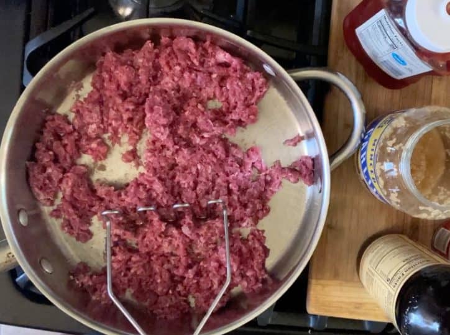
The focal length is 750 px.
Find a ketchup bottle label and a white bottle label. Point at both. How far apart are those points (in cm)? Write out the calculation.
Ketchup bottle label: pixel (389, 47), depth: about 62.7 cm
White bottle label: pixel (393, 268), depth: about 62.7 cm
Offset in the image plane: about 18.4 cm
Depth offset = 62.7 - 62.7 = 0.0 cm
Distance = sqrt(offset in the image plane^2 + depth offset^2) = sqrt(18.4^2 + 0.0^2) = 18.4 cm
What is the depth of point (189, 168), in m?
0.69
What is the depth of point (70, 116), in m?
0.71
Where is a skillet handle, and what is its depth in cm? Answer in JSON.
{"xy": [353, 102], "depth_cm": 64.2}
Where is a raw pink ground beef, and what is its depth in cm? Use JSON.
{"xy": [169, 174], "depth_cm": 69.4}
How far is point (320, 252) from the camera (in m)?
0.69
